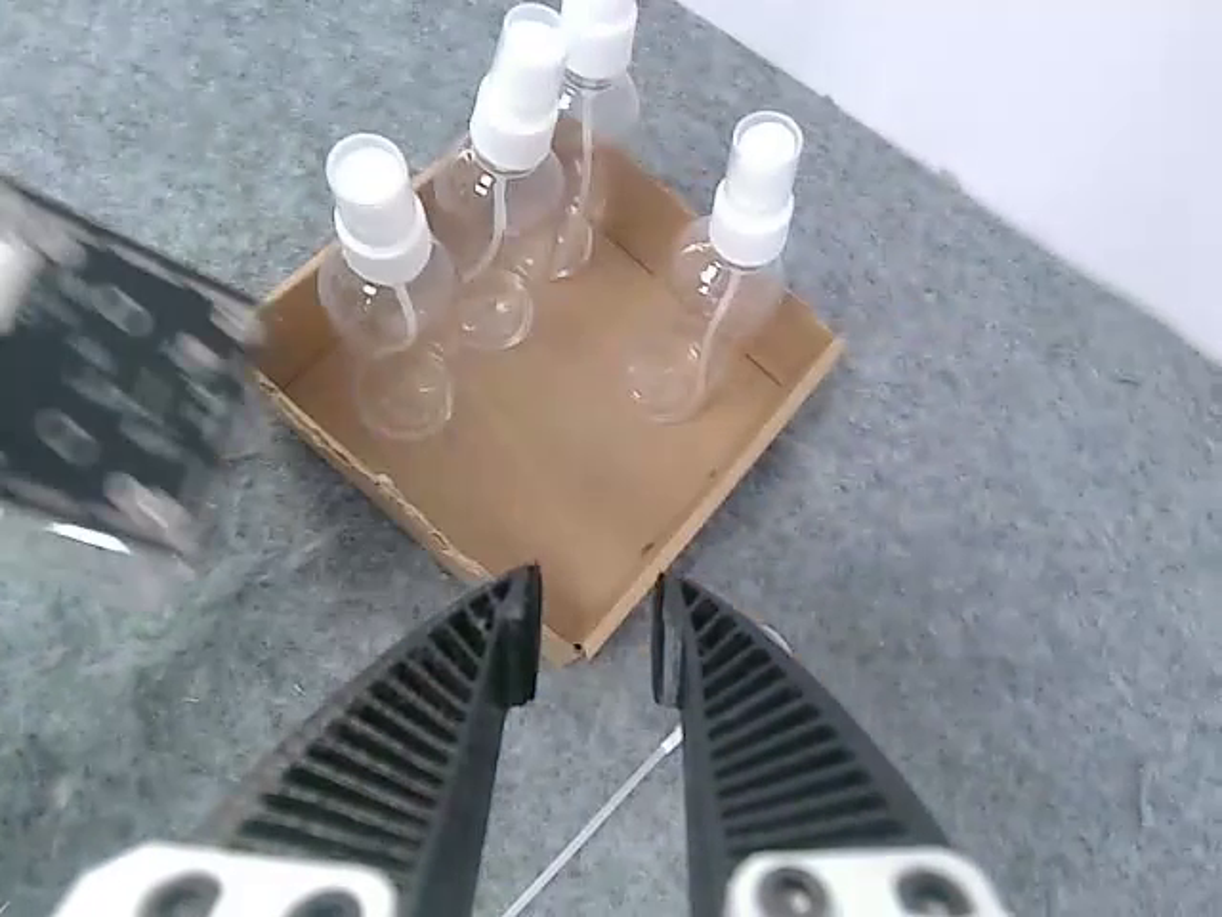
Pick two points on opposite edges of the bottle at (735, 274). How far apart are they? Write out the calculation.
Real size: about 3.8 cm
Edges: (678, 246), (782, 298)
Apparent size = sqrt((782 - 678)^2 + (298 - 246)^2) = 116 px
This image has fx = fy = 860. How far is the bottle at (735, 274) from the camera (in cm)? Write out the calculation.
Depth = focal length * real size / apparent size = 860 * 3.8 / 116 = 28.2 cm
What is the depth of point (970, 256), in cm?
46.8
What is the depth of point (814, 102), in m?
0.475
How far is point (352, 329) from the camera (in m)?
0.251
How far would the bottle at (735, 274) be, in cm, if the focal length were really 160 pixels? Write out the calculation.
Depth = focal length * real size / apparent size = 160 * 3.8 / 116 = 5.2 cm
